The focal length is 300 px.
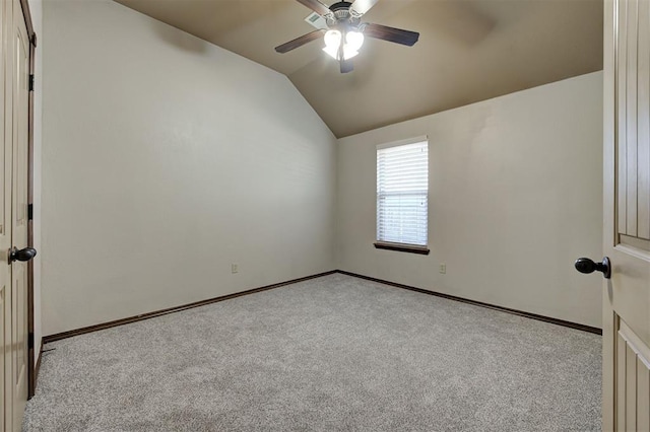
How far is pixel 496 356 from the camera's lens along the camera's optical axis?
2205 millimetres

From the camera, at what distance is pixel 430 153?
3791mm

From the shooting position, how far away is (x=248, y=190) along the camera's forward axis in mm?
3830

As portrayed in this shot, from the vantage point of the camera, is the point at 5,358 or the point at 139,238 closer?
the point at 5,358

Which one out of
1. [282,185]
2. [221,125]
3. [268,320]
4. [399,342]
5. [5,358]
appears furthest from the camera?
[282,185]

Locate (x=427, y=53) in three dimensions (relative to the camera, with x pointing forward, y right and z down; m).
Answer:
(3.12, 1.05, -1.68)

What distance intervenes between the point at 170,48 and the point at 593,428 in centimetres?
437

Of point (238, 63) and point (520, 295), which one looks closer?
point (520, 295)

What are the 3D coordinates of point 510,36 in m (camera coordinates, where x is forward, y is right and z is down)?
(2.65, 1.62, -1.58)

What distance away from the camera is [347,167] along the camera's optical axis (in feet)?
16.0

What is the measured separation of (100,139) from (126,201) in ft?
1.93

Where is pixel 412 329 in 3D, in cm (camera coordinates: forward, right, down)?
(272, 79, 102)

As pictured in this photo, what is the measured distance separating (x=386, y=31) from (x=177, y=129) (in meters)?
2.29

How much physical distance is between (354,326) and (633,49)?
8.37ft

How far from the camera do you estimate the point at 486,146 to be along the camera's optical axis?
3.29m

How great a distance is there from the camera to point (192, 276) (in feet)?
11.0

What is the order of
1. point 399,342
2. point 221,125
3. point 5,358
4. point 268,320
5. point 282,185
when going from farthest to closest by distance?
point 282,185 > point 221,125 > point 268,320 > point 399,342 > point 5,358

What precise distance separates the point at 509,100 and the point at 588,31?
2.61 ft

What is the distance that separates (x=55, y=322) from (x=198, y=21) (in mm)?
3063

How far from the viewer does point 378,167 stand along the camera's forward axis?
14.5 ft

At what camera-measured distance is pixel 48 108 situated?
2.48 m

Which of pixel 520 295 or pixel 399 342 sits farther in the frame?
pixel 520 295

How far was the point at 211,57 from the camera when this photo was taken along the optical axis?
3479mm
